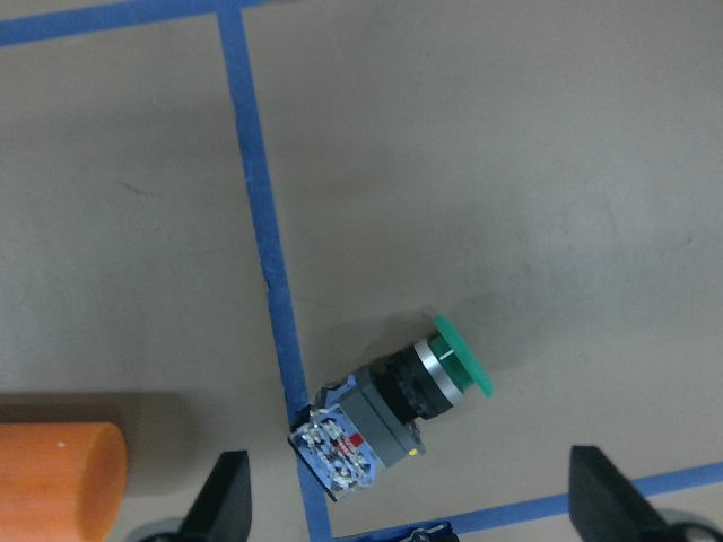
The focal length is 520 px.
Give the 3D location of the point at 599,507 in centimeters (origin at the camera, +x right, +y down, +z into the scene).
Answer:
(5.7, 5.7, 12.6)

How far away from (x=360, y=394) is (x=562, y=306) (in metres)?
0.099

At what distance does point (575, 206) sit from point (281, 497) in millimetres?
182

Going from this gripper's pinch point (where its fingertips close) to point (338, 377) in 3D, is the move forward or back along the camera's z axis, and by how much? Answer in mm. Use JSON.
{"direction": "forward", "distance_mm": 68}

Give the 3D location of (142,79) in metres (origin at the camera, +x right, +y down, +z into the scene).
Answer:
(-0.089, -0.078, 0.211)

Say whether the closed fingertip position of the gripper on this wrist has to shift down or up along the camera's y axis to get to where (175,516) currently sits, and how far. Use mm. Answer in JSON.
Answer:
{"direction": "down", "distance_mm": 49}

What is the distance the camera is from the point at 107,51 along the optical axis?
8.24 inches

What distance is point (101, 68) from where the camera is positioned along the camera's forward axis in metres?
0.210

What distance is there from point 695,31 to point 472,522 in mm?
238

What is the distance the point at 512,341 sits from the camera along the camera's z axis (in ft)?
0.764

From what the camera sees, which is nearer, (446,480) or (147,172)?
(147,172)

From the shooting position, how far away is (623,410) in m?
0.239

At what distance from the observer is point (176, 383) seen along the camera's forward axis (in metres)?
0.224

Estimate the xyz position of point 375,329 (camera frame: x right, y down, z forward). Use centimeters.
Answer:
(0.5, 2.4, 22.8)

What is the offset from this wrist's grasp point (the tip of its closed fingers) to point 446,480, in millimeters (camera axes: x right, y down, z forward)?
(25, 36, 76)

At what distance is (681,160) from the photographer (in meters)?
0.231

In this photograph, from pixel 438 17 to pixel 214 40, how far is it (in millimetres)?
93

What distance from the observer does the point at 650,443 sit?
242 millimetres

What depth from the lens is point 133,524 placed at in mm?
229

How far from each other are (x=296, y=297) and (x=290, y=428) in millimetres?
56

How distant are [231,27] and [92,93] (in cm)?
6.2

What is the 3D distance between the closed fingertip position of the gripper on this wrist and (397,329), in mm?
76

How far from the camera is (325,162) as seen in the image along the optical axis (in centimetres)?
21.9

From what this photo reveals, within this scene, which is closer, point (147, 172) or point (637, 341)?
point (147, 172)
